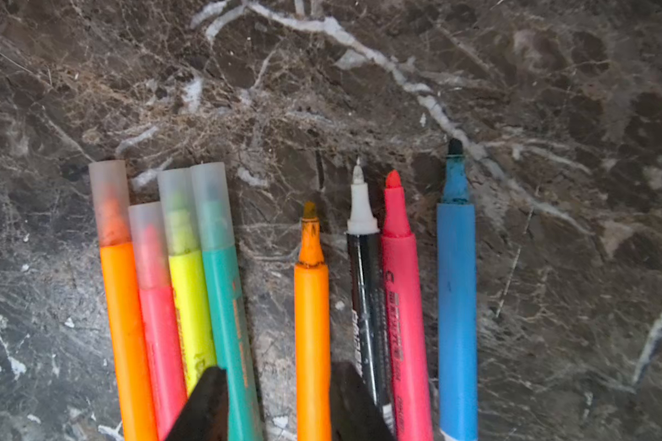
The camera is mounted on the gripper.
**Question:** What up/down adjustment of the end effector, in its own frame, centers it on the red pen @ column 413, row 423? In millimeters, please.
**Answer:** down 70

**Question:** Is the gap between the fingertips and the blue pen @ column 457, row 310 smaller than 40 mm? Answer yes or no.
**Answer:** no

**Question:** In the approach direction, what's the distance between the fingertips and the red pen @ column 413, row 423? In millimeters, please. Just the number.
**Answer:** 34

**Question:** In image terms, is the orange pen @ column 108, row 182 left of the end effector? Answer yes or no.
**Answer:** yes

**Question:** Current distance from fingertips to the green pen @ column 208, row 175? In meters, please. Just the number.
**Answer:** 0.091

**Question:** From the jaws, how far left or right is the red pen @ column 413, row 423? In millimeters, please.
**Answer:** right 57

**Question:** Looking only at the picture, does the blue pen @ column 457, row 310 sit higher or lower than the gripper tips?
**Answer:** higher

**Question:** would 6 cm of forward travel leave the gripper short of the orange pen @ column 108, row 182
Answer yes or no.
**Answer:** yes

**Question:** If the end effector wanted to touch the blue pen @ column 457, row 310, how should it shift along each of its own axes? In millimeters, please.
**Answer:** right 74, then down 29, then forward 53

